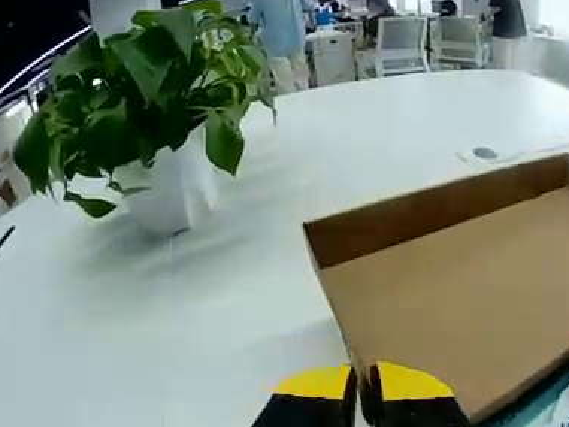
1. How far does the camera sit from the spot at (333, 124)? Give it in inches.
Roughly 24.9 in.
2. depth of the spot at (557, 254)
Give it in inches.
Around 6.5 in.
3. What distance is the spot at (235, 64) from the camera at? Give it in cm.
Estimated at 37.9 cm.
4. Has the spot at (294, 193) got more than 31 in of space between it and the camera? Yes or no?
No
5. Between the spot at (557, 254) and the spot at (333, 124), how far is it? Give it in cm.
Roughly 52.4 cm in a straight line.
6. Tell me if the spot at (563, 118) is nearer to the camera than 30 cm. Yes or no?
No
